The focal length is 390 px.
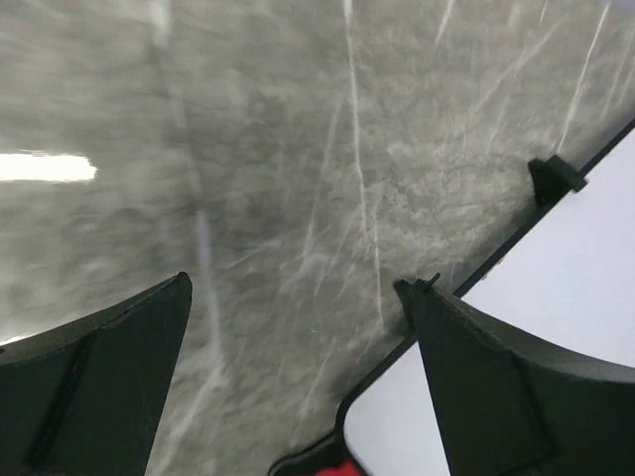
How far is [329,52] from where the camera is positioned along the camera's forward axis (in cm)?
21.6

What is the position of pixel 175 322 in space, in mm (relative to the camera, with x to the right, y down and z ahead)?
(-49, 29, 135)

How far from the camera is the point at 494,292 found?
0.884 feet

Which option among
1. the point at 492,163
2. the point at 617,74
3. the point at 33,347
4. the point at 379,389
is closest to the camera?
the point at 33,347

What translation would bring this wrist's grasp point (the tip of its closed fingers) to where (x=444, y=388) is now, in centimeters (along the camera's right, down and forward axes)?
(4.3, 2.6, -3.6)

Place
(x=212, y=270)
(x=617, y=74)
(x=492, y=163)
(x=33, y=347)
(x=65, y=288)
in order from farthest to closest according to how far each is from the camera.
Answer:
(x=617, y=74) → (x=492, y=163) → (x=212, y=270) → (x=65, y=288) → (x=33, y=347)

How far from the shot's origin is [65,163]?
17.2cm

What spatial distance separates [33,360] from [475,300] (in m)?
0.253

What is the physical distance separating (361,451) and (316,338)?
7.1 centimetres

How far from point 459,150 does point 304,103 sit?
120mm

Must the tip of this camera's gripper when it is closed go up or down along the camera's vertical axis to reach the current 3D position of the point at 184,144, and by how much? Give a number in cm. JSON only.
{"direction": "up", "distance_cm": 6.5}

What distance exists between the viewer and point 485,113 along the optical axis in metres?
0.273

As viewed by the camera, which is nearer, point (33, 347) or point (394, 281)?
point (33, 347)

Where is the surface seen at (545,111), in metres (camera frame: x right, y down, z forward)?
(0.178, -0.100, 0.299)

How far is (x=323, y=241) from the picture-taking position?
0.236 meters

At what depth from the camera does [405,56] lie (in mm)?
237

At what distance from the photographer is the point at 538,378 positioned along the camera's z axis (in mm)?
66

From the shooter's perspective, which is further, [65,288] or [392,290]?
[392,290]

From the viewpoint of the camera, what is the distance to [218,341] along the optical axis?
219 mm

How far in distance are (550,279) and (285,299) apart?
0.188 metres

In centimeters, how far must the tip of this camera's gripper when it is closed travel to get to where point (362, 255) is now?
10.7

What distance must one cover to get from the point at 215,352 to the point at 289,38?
177 mm

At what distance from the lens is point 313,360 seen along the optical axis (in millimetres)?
249

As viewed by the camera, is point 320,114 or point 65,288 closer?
point 65,288

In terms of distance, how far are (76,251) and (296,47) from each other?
5.95 inches

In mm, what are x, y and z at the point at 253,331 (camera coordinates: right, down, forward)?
(-37, 53, 227)

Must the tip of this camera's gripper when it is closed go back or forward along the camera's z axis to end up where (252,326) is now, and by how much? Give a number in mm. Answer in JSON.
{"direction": "forward", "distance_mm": 77}
